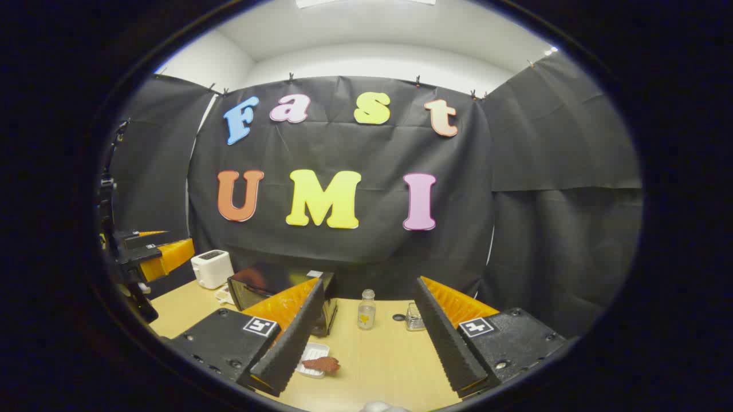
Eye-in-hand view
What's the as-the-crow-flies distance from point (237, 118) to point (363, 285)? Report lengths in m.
1.325 m
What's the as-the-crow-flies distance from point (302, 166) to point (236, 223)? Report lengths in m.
0.527 m
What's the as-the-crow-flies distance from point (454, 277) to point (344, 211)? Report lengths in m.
0.716 m
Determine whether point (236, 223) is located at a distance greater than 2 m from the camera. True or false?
false
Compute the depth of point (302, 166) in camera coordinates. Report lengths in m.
0.865 m
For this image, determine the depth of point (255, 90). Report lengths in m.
0.769 m
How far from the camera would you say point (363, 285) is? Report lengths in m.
0.870 m
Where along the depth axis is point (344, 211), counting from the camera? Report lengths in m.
0.877 m
